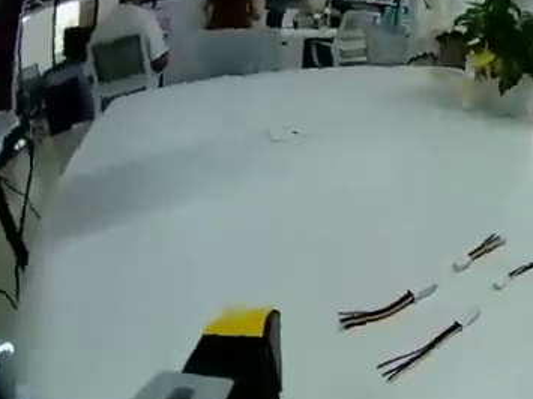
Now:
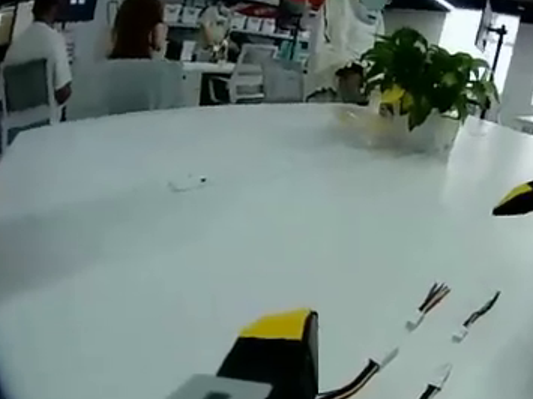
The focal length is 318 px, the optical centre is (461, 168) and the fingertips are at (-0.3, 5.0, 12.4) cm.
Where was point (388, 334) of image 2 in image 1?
[431, 272]
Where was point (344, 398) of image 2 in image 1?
[375, 319]
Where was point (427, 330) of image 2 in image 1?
[470, 274]
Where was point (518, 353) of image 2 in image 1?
out of view
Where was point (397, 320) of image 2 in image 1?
[443, 261]
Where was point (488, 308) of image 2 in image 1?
out of view
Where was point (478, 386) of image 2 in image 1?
[504, 331]
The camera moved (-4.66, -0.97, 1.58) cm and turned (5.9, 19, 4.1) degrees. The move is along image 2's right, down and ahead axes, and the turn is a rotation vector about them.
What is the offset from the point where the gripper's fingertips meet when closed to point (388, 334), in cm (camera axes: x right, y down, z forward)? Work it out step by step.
Match in image 1: (431, 272)
Lens distortion: too large to triangulate
Estimated depth ~ 24.0 cm
Right of the camera ~ -6.2 cm
Down from the camera ~ 14.2 cm
From the fingertips = (right, down, depth) - fingertips = (-6.2, 14.2, 24.0) - (-0.3, 5.0, 12.4) = (-5.9, 9.2, 11.6) cm
Between the fingers? no
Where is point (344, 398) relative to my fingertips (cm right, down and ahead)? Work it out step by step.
Match in image 1: (375, 319)
Lens distortion: too large to triangulate
Estimated depth ~ 16.4 cm
Right of the camera ~ -8.0 cm
Down from the camera ~ 15.8 cm
From the fingertips = (right, down, depth) - fingertips = (-8.0, 15.8, 16.4) - (-0.3, 5.0, 12.4) = (-7.7, 10.8, 4.0) cm
Between the fingers? no
